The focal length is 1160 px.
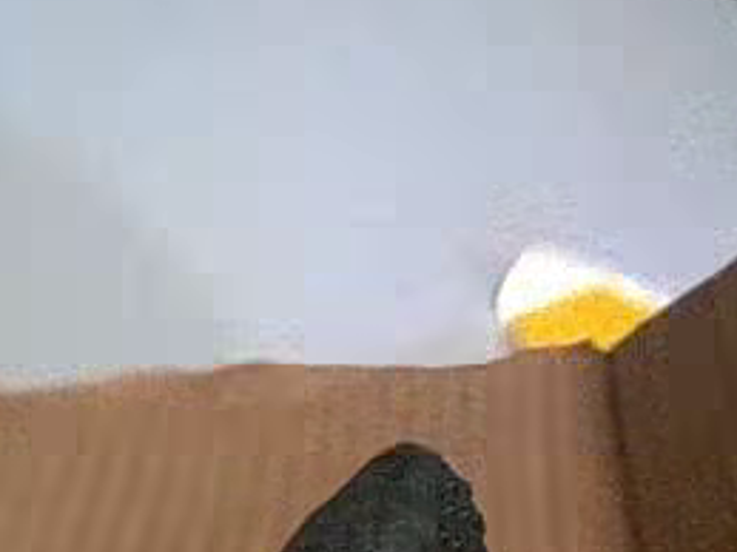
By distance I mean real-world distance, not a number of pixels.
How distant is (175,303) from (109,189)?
0.113 ft

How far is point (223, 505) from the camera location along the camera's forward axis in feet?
0.492

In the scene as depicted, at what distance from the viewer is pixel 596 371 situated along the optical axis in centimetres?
19.0

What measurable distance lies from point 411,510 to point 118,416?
8.5 cm

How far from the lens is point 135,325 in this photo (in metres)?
0.189

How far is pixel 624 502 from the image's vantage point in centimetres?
15.2

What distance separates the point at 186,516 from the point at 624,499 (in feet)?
0.187

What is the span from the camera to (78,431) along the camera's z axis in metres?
0.159

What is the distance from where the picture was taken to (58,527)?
0.140 metres

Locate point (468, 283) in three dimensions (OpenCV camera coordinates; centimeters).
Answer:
(2.1, 0.2, 24.0)

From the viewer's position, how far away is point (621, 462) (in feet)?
0.529

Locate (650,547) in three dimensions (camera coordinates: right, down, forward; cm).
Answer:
(3.5, 3.4, 14.0)

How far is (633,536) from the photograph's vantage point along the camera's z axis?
5.69 inches

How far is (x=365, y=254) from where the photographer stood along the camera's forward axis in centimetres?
23.4

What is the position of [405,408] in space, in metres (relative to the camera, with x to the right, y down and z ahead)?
(0.006, 0.020, 0.174)
